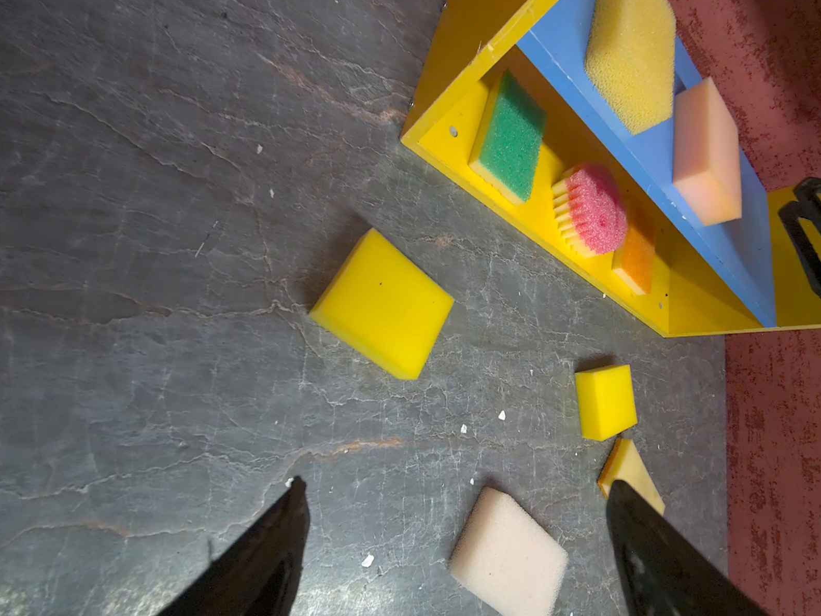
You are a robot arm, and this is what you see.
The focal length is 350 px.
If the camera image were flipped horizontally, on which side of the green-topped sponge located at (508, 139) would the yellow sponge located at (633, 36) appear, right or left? left
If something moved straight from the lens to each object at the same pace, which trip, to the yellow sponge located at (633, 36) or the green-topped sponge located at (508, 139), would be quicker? the yellow sponge
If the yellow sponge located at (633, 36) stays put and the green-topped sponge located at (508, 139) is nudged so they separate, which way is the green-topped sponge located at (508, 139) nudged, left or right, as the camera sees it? left
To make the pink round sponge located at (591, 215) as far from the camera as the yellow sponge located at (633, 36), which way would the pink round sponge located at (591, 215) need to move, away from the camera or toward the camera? toward the camera
